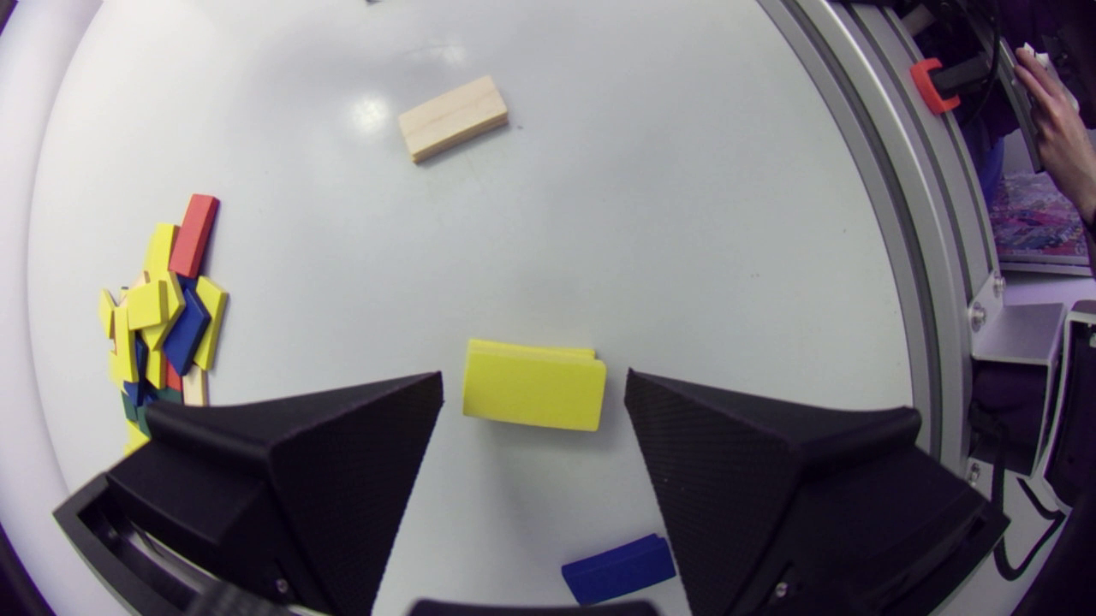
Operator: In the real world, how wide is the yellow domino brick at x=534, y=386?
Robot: about 2.4 centimetres
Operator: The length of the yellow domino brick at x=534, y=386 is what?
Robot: about 4.4 centimetres
